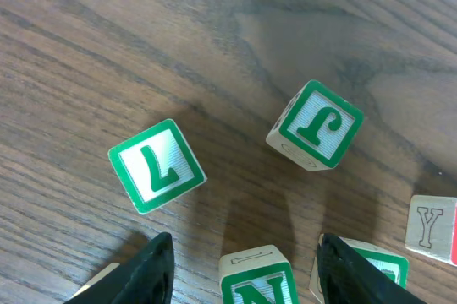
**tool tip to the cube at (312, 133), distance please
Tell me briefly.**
Looks like 0.057m.

